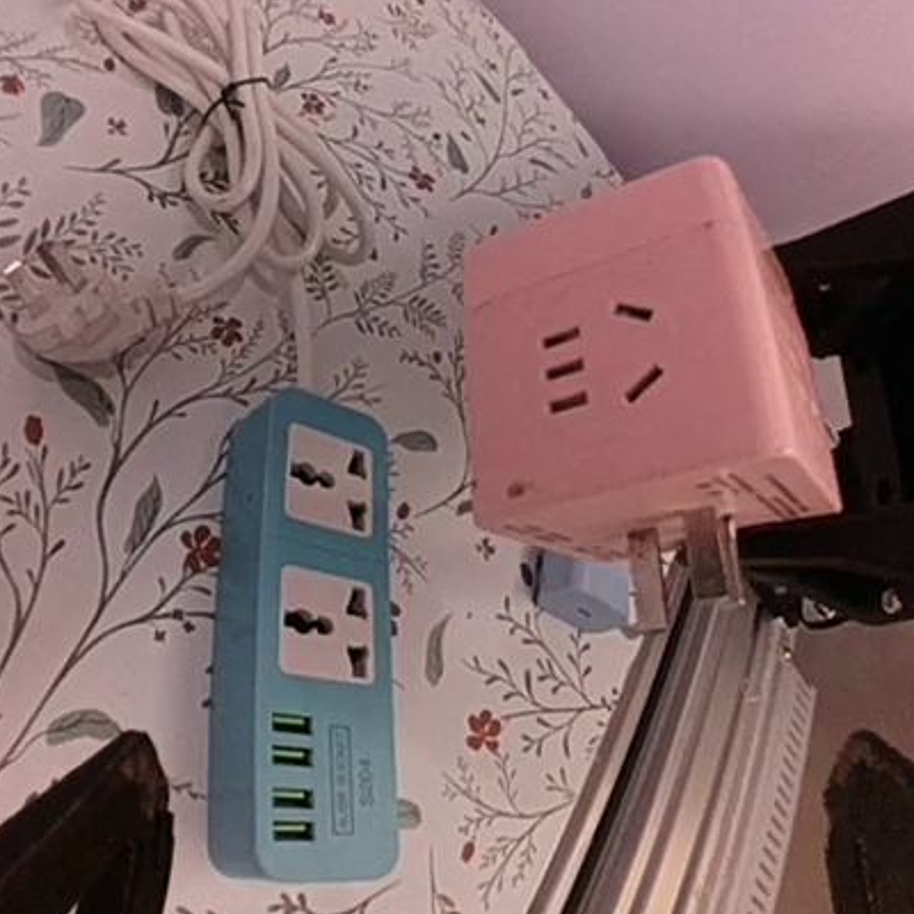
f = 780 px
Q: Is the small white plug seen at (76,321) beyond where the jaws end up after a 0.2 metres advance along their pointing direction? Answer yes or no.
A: No.
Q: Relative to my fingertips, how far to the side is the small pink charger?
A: Right by 0.024 metres.
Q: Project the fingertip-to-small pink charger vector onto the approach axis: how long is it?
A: 0.050 metres.
